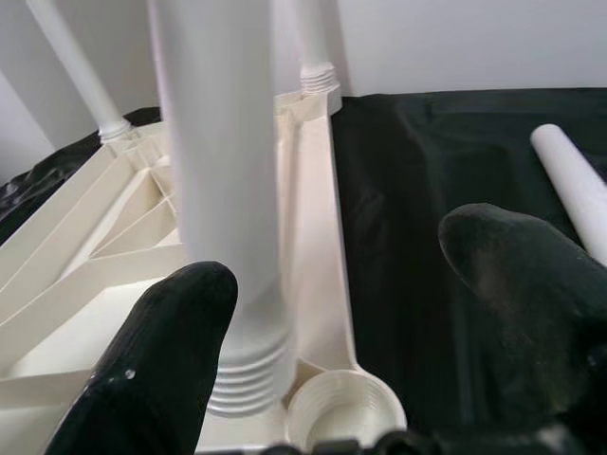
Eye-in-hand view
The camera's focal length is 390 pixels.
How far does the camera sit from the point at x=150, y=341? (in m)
0.065 metres.
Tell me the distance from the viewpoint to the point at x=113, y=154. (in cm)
49.1 centimetres.
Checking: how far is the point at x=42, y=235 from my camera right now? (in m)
0.367 metres.
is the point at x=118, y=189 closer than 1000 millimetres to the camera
Yes.
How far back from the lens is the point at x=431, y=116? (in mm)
501 millimetres.
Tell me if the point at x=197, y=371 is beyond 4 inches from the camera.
No.
